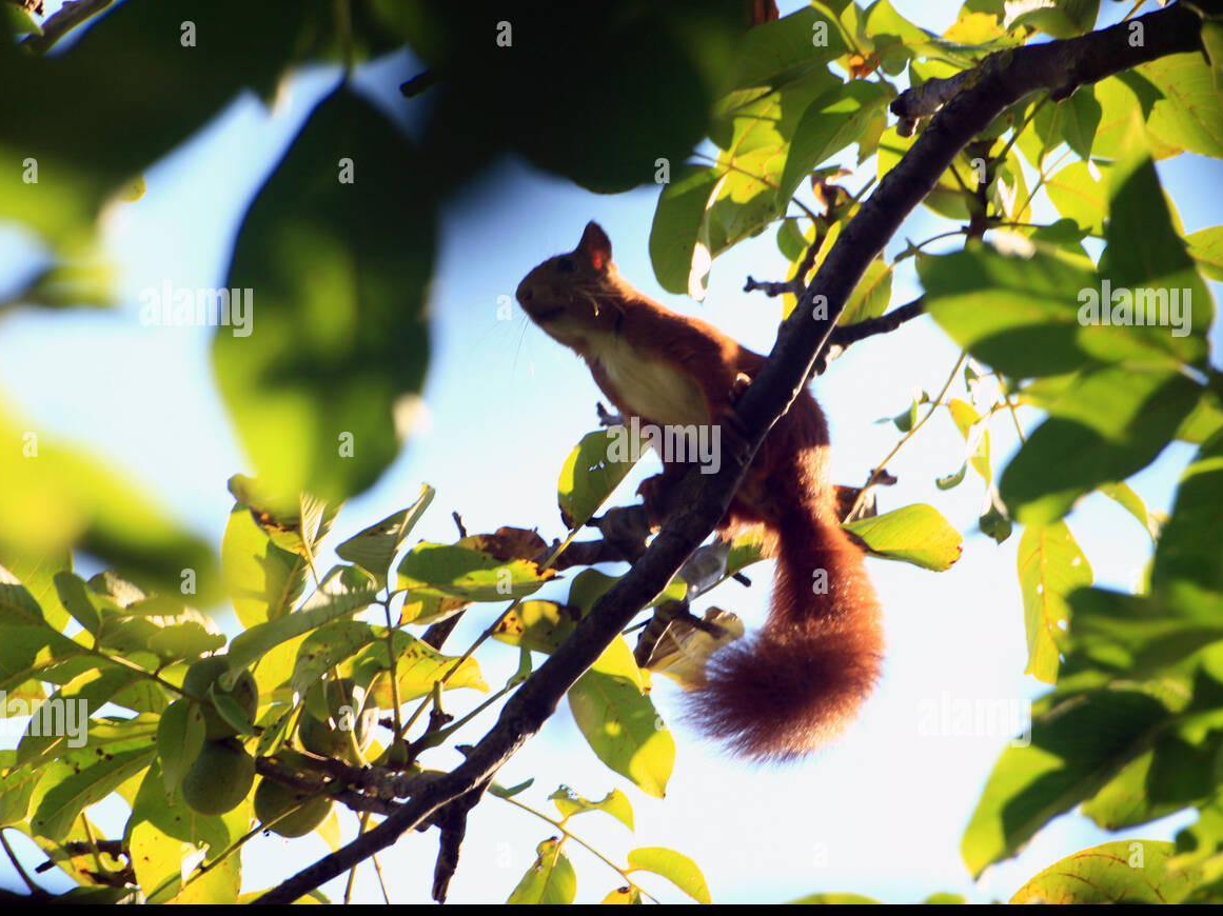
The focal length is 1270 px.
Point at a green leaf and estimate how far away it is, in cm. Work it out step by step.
Position in the image: (331, 305)
Opposite edges: (307, 491), (356, 96)
Size in pixels = √((356 − 307)² + (491 − 96)²) = 398 px
Actual size ≈ 10.0 cm
Distance from the camera = focal length × actual size ÷ size in pixels = 1270 × 10.0 ÷ 398 = 31.9 cm
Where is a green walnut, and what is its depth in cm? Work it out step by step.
Position in the image: (338, 720)
Opposite edges: (330, 680), (348, 762)
Size in pixels = √((348 − 330)² + (762 − 680)²) = 84 px
Actual size ≈ 4.5 cm
Distance from the camera = focal length × actual size ÷ size in pixels = 1270 × 4.5 ÷ 84 = 68.0 cm
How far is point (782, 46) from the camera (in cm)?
64.5
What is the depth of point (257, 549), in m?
0.668
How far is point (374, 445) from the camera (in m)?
0.317
